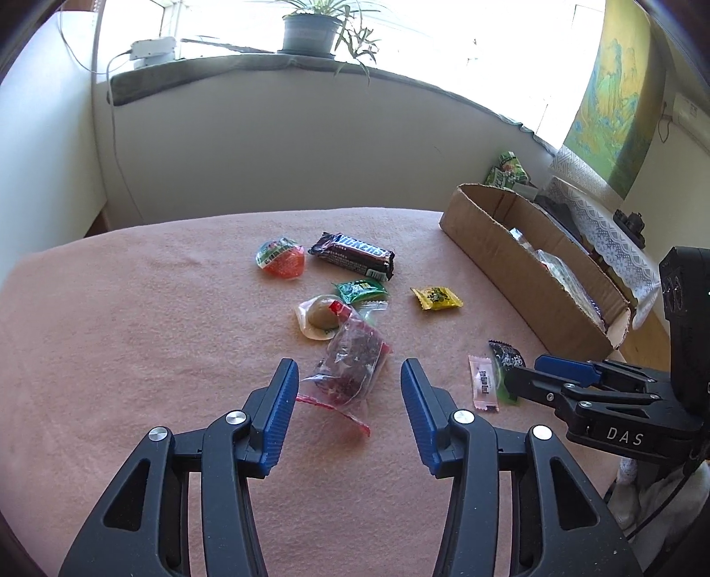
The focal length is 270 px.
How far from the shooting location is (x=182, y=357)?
0.154m

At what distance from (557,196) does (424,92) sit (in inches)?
33.07

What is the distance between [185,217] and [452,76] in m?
0.822

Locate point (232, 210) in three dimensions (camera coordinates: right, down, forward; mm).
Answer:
(-298, -217, 628)

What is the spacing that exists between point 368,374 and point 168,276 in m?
0.181

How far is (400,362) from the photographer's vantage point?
0.189 metres

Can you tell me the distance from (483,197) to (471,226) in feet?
0.323

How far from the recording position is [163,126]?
402mm

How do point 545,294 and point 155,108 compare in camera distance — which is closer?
point 545,294

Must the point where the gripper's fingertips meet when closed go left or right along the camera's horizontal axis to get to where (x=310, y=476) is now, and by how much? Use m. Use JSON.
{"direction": "left", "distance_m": 0.021}

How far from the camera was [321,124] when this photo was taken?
0.546 m

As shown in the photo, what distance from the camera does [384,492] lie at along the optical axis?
0.123 metres

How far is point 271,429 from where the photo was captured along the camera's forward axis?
0.072m

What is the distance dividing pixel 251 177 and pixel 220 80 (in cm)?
25.7

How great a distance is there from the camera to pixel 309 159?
60.6 cm

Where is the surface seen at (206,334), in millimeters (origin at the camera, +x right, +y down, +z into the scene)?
(-100, 27, 170)

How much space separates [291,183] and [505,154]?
721mm

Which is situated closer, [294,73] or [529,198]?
[294,73]

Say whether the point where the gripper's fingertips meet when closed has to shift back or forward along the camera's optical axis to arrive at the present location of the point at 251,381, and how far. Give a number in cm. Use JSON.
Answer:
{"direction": "forward", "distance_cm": 2.6}

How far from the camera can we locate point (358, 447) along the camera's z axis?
0.141 metres

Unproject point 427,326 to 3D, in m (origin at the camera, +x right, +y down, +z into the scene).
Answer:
(0.063, 0.026, 0.215)

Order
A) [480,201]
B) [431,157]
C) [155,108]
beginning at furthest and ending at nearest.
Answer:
[431,157], [155,108], [480,201]

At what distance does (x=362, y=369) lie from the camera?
0.476 ft

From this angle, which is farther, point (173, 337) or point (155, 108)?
point (155, 108)

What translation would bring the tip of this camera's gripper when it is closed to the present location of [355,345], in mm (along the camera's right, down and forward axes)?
(3, -6, 21)

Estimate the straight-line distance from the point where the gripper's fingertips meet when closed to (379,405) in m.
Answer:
0.051

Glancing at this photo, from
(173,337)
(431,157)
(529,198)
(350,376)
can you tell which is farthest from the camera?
(529,198)
